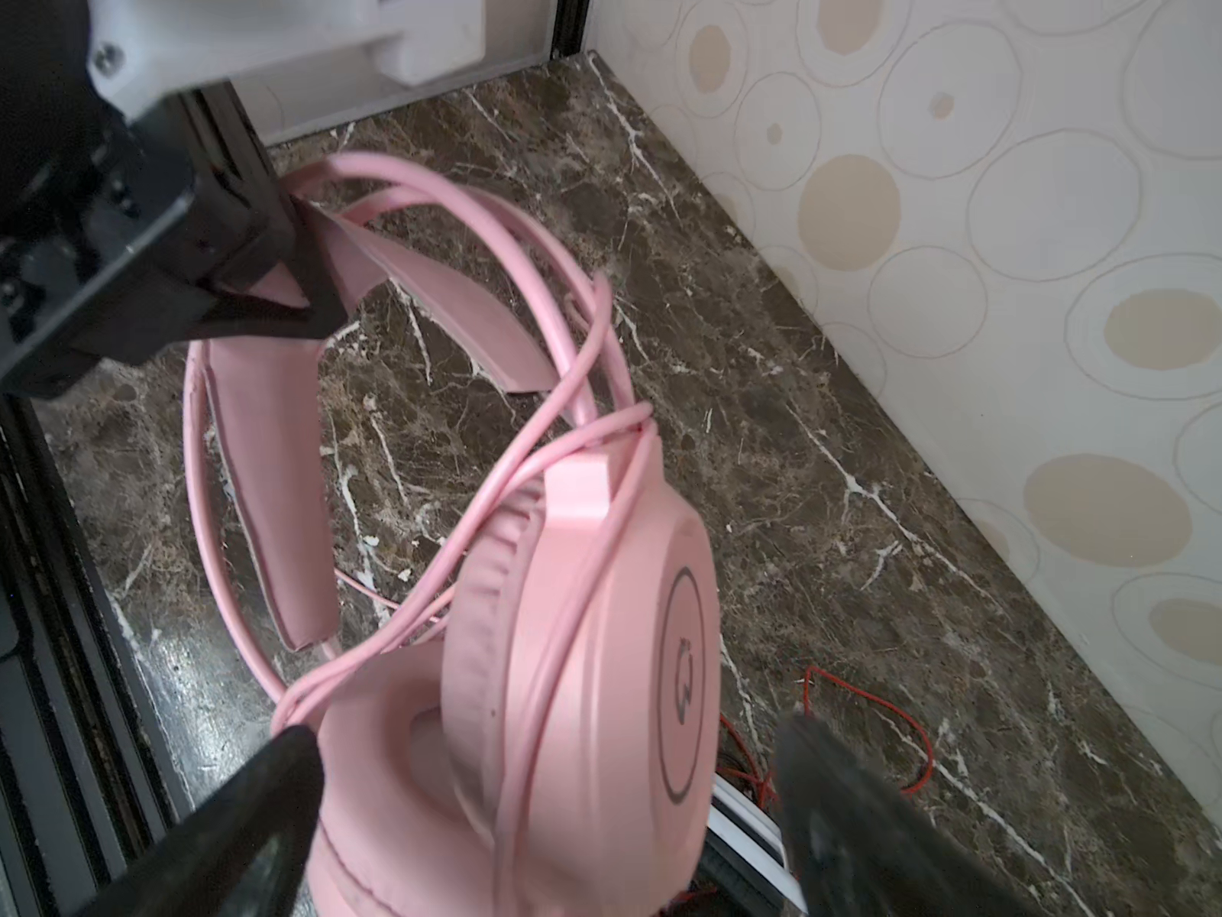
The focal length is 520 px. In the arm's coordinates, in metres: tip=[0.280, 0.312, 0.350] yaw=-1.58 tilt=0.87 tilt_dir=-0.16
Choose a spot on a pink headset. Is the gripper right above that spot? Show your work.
Pink headset: at (580, 571)
Where the gripper would land: (540, 743)
Offset right in the picture: about 0.008 m
Offset up in the picture: about 0.029 m
Picture right, in the arm's axes = (cos(yaw), sin(yaw)) = (cos(-1.58), sin(-1.58)) = (-0.009, -1.000)
Picture up, in the arm's axes = (-sin(yaw), cos(yaw)) = (1.000, -0.009)
Move = offset right * picture right + offset up * picture up = 0.008 * (-0.009, -1.000) + 0.029 * (1.000, -0.009) = (0.029, -0.008) m
Goal = tip + move = (0.280, 0.312) + (0.029, -0.008) = (0.309, 0.304) m
Distance to move = sqrt(0.029^2 + (-0.008)^2) = 0.030 m
Lined up (within 0.02 m)? 0.030 >= 0.02, so no
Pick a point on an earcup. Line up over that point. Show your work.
Earcup: at (611, 675)
Where the gripper would land: (540, 743)
Offset right in the picture: about 0.013 m
Offset up in the picture: about 0.011 m
Picture right, in the arm's axes = (cos(yaw), sin(yaw)) = (cos(-1.58), sin(-1.58)) = (-0.009, -1.000)
Picture up, in the arm's axes = (-sin(yaw), cos(yaw)) = (1.000, -0.009)
Move = offset right * picture right + offset up * picture up = 0.013 * (-0.009, -1.000) + 0.011 * (1.000, -0.009) = (0.011, -0.013) m
Goal = tip + move = (0.280, 0.312) + (0.011, -0.013) = (0.291, 0.299) m
Distance to move = sqrt(0.011^2 + (-0.013)^2) = 0.017 m
Already lined up (within 0.02 m)? 0.017 < 0.02, so yes
